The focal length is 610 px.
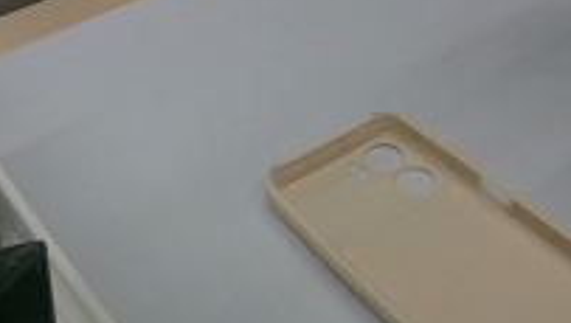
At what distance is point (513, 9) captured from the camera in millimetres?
397

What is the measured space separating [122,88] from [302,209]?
14.5cm

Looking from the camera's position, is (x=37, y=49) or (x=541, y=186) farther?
(x=37, y=49)

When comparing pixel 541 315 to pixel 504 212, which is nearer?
pixel 541 315

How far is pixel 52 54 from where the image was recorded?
0.39 meters

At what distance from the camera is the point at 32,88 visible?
1.177 feet

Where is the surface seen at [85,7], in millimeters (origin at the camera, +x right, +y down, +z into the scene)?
(-153, -118, 479)

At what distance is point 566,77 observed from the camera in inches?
13.37

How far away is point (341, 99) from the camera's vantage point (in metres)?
0.34

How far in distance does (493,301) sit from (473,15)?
22.1 centimetres

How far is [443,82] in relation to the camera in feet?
1.12

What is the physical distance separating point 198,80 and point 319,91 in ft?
0.23

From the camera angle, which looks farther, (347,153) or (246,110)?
(246,110)

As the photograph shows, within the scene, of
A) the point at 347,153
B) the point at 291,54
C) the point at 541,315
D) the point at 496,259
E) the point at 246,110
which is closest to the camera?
the point at 541,315

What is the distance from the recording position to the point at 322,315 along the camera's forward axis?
0.23 metres

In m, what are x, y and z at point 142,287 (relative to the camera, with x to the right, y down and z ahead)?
(-0.058, 0.052, 0.243)

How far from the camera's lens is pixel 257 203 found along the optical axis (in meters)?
0.28

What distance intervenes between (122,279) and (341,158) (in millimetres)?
117

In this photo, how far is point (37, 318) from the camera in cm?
8.5

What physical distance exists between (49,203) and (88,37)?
154mm

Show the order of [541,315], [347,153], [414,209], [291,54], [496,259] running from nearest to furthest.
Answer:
1. [541,315]
2. [496,259]
3. [414,209]
4. [347,153]
5. [291,54]

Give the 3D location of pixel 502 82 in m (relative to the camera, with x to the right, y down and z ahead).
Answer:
(0.117, -0.042, 0.339)

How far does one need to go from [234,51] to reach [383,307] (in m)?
0.20
